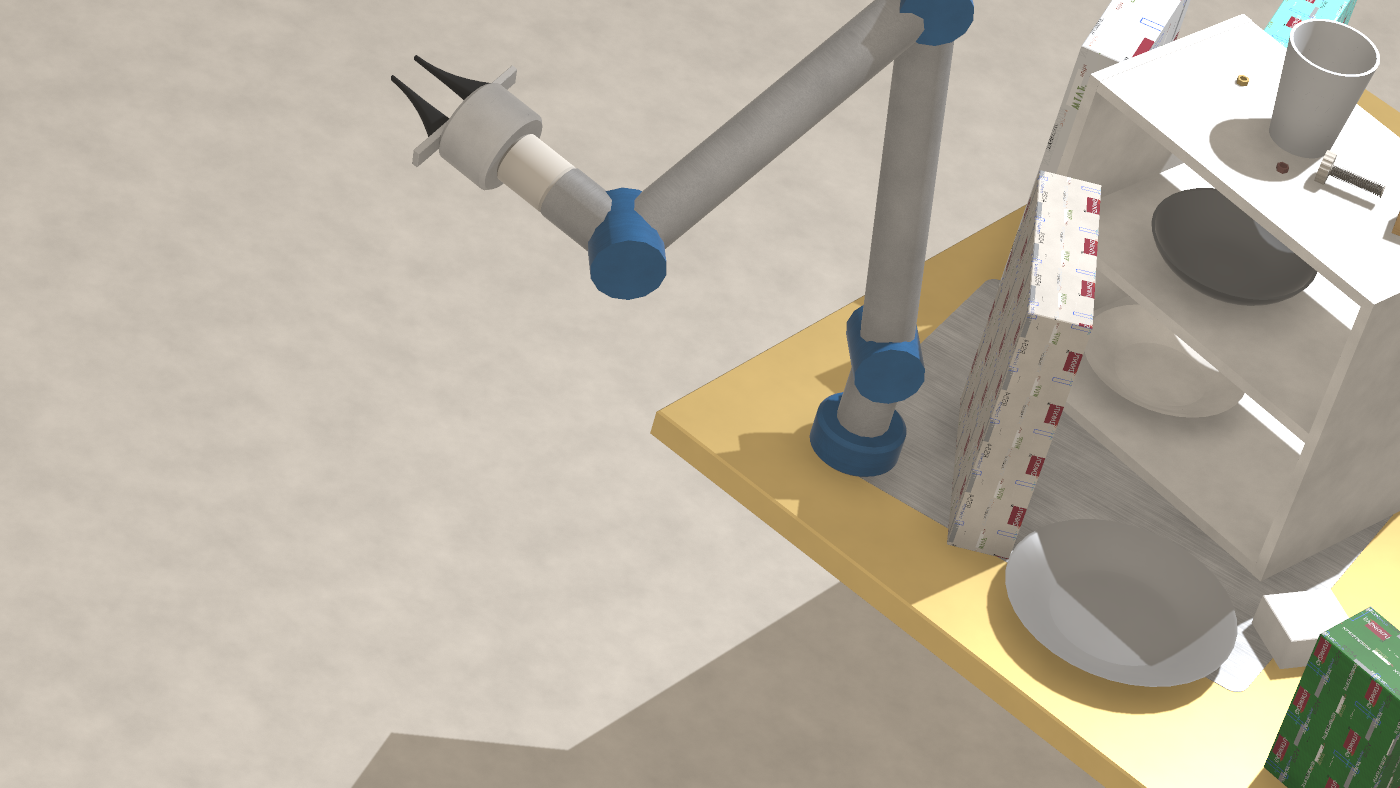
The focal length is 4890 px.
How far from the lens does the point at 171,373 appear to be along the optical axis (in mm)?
5405

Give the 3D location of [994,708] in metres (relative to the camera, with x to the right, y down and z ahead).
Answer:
(0.319, 0.340, 5.296)

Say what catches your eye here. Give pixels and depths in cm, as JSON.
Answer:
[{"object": "bowl", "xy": [1226, 250], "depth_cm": 434.3}, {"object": "cup", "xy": [1320, 85], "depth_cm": 415.3}]

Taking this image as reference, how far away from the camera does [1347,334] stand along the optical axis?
4.296 m

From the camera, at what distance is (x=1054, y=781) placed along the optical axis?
5230 millimetres

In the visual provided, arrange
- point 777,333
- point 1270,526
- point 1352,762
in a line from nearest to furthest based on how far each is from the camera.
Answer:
point 1352,762 < point 1270,526 < point 777,333

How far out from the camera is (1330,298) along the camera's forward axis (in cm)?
433.1

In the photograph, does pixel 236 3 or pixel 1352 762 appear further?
pixel 236 3

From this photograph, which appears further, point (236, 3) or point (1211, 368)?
point (236, 3)

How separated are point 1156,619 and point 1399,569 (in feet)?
0.875

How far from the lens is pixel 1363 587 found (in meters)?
4.302

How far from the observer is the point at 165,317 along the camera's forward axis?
5.475 metres

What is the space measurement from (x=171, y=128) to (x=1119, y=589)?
6.131ft

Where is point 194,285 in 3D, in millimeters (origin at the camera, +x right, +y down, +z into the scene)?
(-571, -123, 5528)

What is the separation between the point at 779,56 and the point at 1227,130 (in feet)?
6.386

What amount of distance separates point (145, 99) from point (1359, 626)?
2.187m

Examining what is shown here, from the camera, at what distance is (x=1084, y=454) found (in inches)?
171.39

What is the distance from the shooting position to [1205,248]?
170.79 inches
